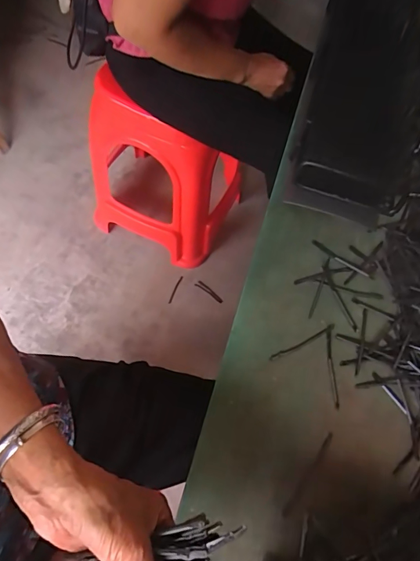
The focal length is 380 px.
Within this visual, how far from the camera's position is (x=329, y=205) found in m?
0.53

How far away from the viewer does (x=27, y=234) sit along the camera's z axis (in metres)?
1.19

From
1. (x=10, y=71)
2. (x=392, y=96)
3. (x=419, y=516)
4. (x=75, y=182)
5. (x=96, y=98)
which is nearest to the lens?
(x=419, y=516)

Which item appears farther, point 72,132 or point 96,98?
point 72,132

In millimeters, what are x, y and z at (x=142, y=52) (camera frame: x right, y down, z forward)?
(-115, -390, 660)

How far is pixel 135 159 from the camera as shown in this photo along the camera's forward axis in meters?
1.30

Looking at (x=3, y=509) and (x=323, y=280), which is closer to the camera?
(x=3, y=509)

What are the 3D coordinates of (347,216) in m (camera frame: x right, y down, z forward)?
(0.195, -0.090, 0.539)

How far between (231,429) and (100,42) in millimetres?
780

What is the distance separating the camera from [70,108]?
1.54 metres

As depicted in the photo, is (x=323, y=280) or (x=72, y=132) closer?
(x=323, y=280)

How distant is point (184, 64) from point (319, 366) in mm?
563

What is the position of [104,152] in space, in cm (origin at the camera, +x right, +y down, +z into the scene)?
(-26.8, -32.5, 96.9)

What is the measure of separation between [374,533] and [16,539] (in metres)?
0.36

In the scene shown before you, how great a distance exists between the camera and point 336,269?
519mm

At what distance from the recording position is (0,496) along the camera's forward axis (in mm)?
333

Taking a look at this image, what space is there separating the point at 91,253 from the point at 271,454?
2.976 ft

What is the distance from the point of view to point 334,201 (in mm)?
523

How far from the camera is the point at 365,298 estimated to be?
502 millimetres

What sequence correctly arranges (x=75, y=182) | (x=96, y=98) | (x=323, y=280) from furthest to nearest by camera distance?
(x=75, y=182)
(x=96, y=98)
(x=323, y=280)

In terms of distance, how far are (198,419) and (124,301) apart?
0.66 metres

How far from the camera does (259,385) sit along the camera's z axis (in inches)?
17.33

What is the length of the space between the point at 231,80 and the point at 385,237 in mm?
430
